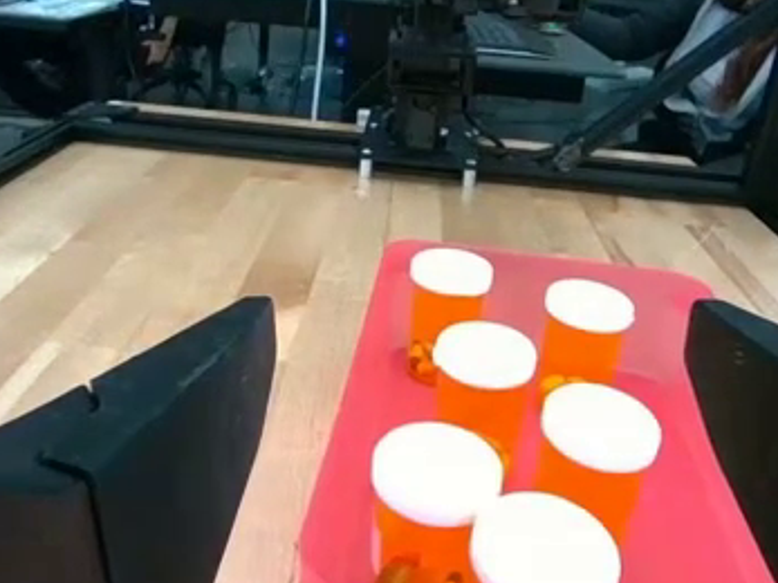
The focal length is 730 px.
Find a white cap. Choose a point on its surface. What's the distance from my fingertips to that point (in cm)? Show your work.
Where the fingertips would meet: pixel (461, 328), depth ≈ 11.0 cm
White cap: pixel (545, 550), depth ≈ 21.9 cm
Ahead = object depth - fingertip depth = 21.9 - 11.0 = 10.9 cm
Right of the fingertips ≈ 3.6 cm
Down from the fingertips ≈ 8.7 cm
Distance = √(ahead² + right² + down²) = √(10.9² + 3.6² + 8.7²) = 14.4 cm
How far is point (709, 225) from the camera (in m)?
0.71
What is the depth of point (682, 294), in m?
0.45
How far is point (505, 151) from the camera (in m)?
0.80
